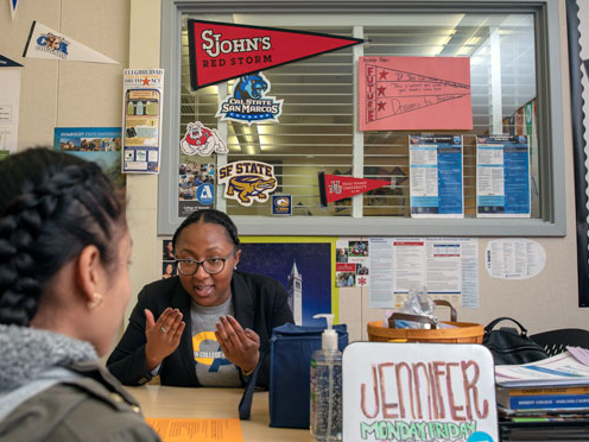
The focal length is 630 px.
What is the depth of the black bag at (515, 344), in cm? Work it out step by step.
Opposite edges: (484, 328), (548, 356)
Real size ≈ 17.9 cm
Apparent size = √((548 − 484)² + (356 − 328)²) = 70 px
Distance = focal length × real size / apparent size = 630 × 17.9 / 70 = 161.1 cm
